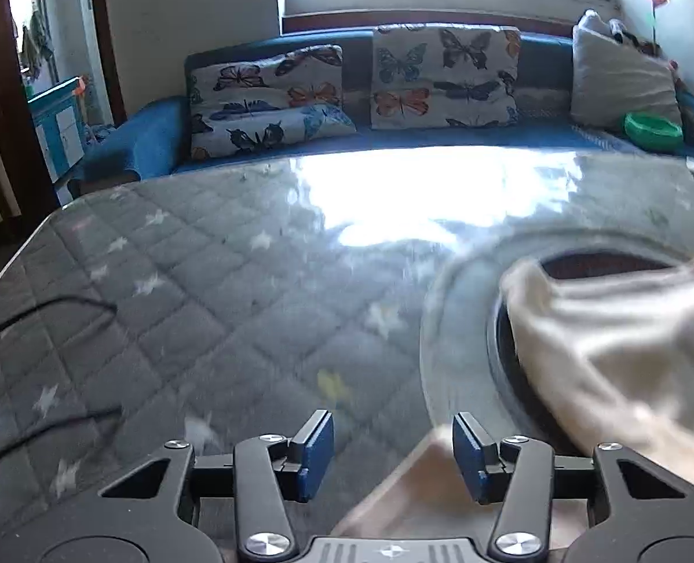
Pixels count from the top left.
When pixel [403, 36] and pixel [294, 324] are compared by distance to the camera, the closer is pixel [294, 324].
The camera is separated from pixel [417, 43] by 4.9 feet.
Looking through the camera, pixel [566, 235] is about 1.1 feet away.
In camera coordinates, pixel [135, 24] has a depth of 4.9 feet.
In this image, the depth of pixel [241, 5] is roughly 5.0 feet.
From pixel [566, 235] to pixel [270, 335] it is 0.8 feet.
